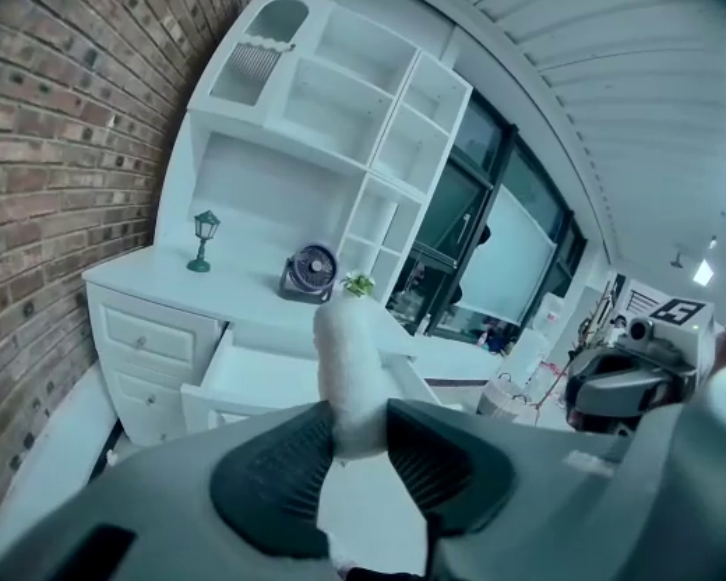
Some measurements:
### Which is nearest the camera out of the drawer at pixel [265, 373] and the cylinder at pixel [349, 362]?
The cylinder

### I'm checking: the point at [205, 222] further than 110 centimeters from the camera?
No

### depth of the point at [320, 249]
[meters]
0.667 meters

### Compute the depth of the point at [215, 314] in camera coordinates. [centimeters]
41.9 centimeters

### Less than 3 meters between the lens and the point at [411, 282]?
Yes

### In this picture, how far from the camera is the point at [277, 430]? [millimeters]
72 millimeters

